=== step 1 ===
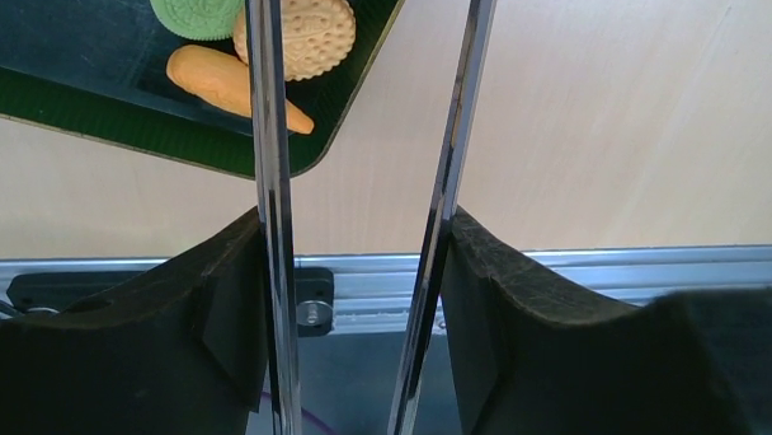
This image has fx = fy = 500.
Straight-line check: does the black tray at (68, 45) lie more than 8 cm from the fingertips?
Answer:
yep
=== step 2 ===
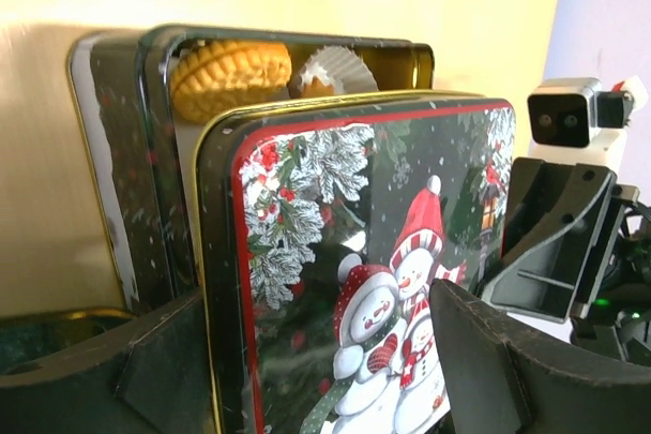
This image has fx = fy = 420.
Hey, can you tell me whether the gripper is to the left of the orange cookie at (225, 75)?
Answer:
nope
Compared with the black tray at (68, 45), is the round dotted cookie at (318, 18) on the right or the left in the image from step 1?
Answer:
right
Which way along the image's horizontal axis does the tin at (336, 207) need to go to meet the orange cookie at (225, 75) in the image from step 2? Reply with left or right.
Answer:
left
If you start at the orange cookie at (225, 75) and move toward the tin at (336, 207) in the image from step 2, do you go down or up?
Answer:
down
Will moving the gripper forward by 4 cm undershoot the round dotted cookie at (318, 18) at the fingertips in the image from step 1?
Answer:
yep
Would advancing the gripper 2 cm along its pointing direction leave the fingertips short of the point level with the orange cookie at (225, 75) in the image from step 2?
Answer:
yep
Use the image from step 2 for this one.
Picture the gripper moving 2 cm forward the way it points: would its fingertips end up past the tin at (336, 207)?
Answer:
yep
